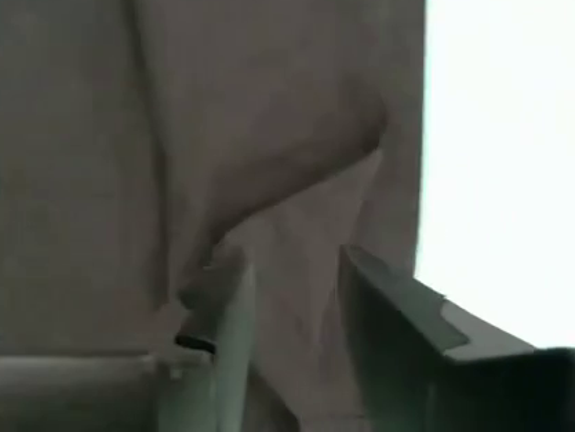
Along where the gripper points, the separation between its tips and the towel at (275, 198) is 9 centimetres.
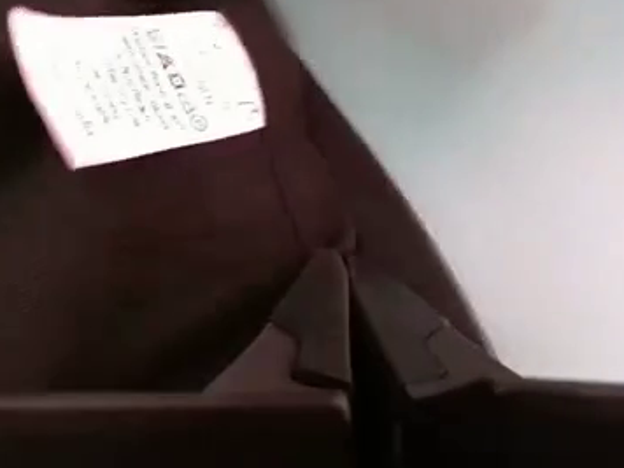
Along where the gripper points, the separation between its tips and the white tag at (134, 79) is 5 centimetres.
